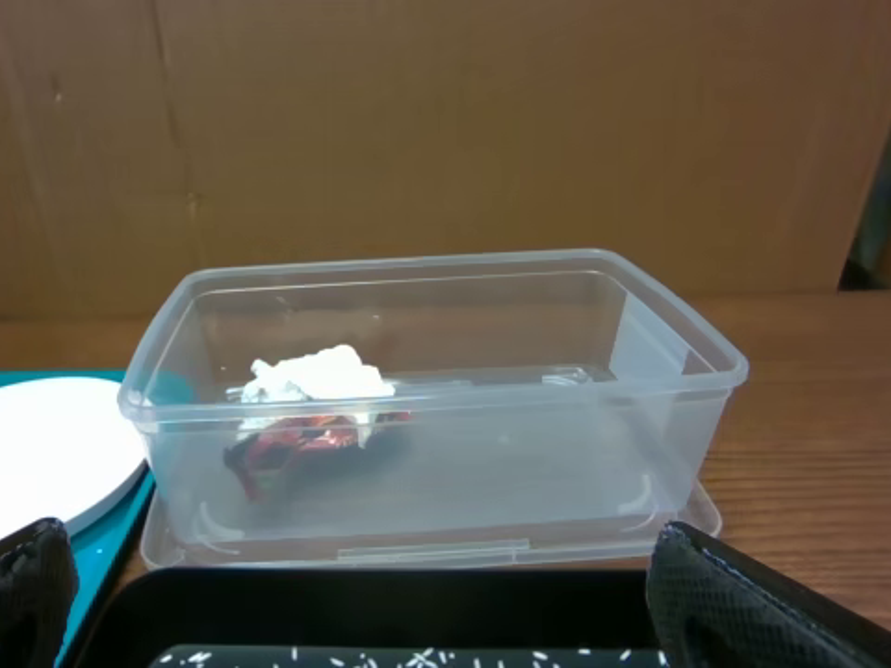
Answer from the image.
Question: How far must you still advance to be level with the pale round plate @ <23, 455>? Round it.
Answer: ~0.26 meters

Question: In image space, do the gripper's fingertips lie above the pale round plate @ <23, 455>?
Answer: no

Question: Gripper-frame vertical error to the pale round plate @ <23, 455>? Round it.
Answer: 0.18 meters down

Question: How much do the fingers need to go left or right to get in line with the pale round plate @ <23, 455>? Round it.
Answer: 0.23 meters to the left

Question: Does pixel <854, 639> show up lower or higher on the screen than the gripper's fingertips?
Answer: lower

